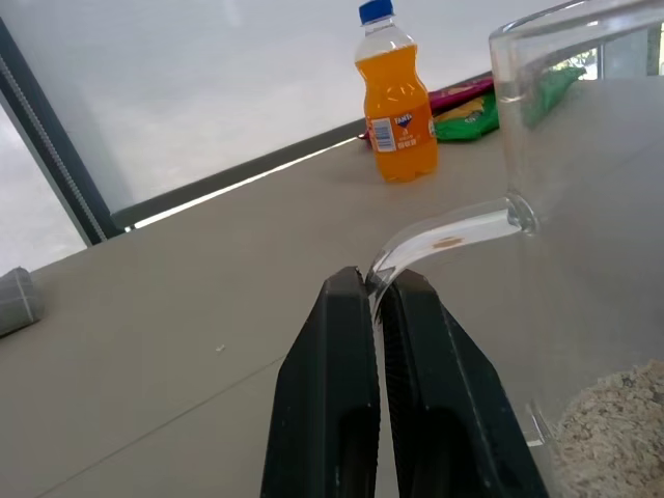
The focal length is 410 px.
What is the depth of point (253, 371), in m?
0.200
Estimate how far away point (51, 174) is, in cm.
60.9
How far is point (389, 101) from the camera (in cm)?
36.7
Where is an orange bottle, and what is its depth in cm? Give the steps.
Pixel: (397, 111)
Opposite edges: (366, 95), (422, 84)
Span in pixels = sqrt((422 - 366)**2 + (95 - 84)**2) = 57 px
True span ~ 5.1 cm
Depth = focal length * true span / span in pixels = 410 * 5.1 / 57 = 36.7 cm
